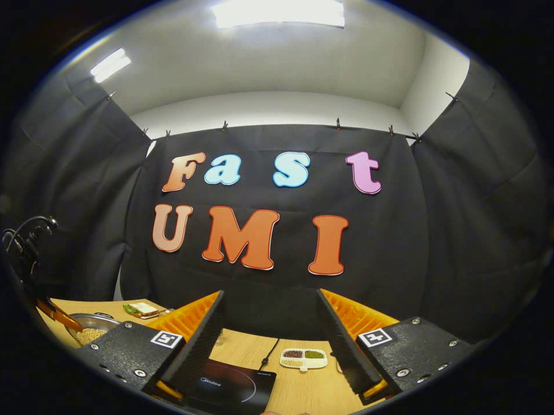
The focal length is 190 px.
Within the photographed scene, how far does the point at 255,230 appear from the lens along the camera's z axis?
2.380ft

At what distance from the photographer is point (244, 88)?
6.006 ft

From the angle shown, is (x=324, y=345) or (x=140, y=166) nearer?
(x=324, y=345)

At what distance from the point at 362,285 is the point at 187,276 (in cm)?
75.6

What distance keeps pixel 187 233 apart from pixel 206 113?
1.788m

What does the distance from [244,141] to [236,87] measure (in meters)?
1.614

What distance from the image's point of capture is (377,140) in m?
0.838

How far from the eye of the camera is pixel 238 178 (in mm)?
823

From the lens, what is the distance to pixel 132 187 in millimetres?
867

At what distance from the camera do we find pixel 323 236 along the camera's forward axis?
0.689 metres

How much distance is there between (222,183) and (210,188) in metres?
0.063

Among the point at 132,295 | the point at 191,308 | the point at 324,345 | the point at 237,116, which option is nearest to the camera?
the point at 191,308

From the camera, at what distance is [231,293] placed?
0.671 metres

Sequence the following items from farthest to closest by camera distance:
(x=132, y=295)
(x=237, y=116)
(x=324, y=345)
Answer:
1. (x=237, y=116)
2. (x=132, y=295)
3. (x=324, y=345)

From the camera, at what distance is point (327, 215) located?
28.02 inches

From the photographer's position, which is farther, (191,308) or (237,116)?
(237,116)

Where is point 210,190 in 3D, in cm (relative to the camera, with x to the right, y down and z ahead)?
(-30.9, -9.2, 82.6)

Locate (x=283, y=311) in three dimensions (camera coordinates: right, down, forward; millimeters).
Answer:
(30, 468, 626)

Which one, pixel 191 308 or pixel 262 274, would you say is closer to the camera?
pixel 191 308

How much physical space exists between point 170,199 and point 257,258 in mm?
573

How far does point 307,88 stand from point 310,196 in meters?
1.934

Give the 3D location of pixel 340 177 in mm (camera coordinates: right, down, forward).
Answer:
(274, -146, 759)

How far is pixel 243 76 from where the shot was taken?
1606mm
